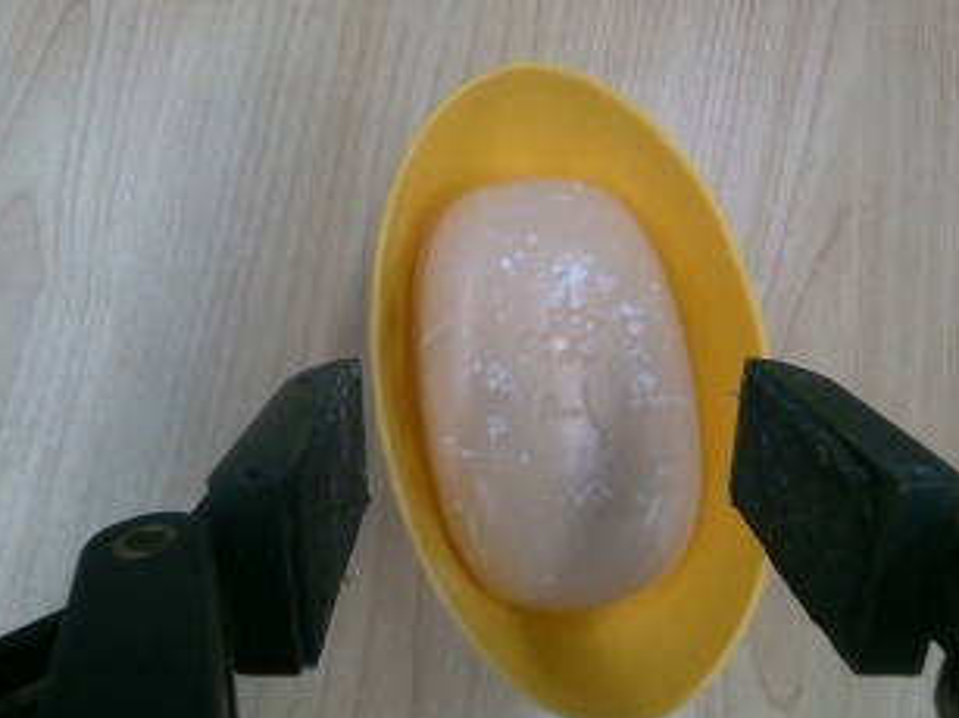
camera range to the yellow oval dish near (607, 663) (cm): 12.9
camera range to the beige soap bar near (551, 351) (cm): 12.1
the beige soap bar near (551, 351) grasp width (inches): 2.0
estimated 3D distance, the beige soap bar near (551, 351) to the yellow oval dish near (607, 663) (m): 0.061
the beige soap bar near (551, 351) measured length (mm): 84
